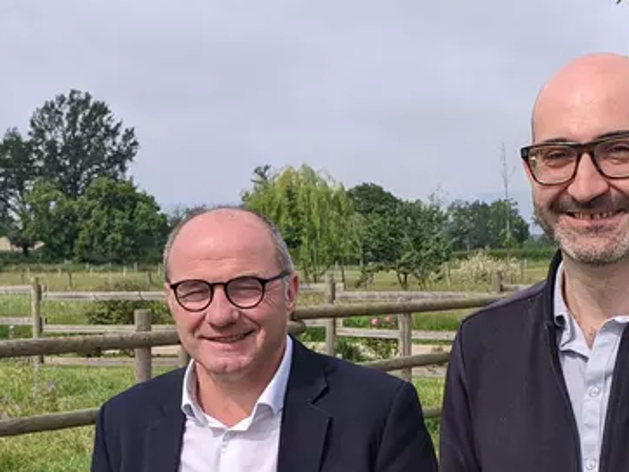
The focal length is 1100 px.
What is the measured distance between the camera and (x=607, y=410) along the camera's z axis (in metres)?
1.76

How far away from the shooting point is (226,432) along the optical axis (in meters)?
2.04

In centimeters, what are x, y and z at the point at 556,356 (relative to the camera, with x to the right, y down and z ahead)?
(41, 21, 185)

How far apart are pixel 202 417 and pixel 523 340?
0.62m

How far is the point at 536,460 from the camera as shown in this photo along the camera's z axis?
5.92 feet

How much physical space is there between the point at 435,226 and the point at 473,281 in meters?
2.26

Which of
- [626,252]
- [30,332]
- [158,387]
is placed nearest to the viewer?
[626,252]

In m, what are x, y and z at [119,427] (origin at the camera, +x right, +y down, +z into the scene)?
(-0.39, 0.38, 2.20)

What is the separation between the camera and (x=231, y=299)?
6.69 feet

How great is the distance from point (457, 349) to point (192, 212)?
0.59 metres

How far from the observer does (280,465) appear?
198 centimetres

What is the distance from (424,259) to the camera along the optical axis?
32.5 meters

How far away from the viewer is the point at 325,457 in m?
1.99

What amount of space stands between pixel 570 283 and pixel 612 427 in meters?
0.28

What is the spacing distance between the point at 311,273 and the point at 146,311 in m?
24.9

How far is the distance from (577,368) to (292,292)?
58 centimetres

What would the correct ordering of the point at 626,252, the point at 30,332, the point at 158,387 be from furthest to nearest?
the point at 30,332, the point at 158,387, the point at 626,252

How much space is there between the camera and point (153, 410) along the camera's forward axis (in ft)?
7.06

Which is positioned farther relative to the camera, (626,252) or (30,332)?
(30,332)

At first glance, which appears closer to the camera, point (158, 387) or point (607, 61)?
point (607, 61)

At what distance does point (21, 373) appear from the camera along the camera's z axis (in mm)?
14904

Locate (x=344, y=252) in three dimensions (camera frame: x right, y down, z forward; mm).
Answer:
(954, 522, 34341)

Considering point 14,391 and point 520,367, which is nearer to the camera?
point 520,367
